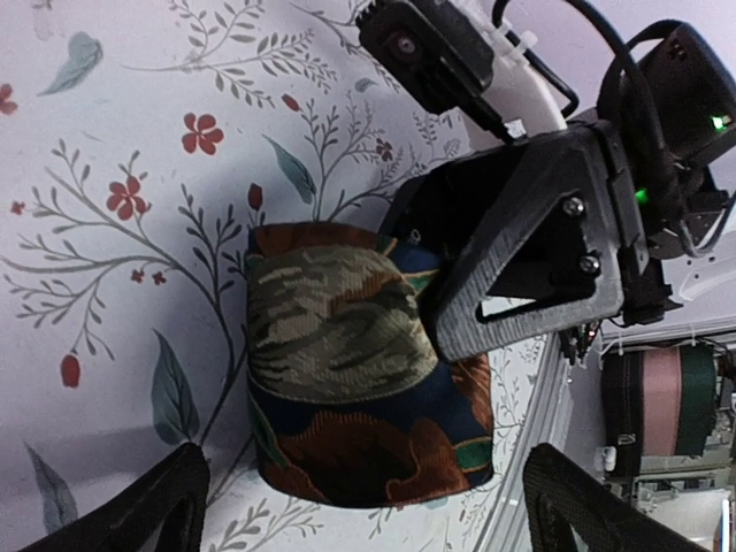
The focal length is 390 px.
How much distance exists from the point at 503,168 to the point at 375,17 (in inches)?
2.98

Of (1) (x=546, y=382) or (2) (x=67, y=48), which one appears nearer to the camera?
(2) (x=67, y=48)

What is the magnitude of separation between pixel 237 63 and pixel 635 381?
80.0 cm

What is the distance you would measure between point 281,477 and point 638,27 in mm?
686

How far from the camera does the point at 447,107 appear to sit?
148 mm

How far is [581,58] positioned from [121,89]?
2.044 feet

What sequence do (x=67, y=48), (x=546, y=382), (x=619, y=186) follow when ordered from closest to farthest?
1. (x=67, y=48)
2. (x=619, y=186)
3. (x=546, y=382)

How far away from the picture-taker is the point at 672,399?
58.5cm

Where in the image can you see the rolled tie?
(358, 381)

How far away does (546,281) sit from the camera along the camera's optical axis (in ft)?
0.503

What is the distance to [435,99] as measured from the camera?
147 millimetres

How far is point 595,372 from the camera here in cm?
58.7

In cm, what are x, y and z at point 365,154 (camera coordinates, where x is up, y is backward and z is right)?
(5.7, -18.6, 0.0)

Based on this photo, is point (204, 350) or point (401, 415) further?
point (204, 350)

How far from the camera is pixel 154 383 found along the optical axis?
94 millimetres

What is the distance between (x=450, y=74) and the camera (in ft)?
0.426

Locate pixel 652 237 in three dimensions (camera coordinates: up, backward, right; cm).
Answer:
(2.1, -20.4, 18.3)

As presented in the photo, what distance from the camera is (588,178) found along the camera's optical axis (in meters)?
0.110
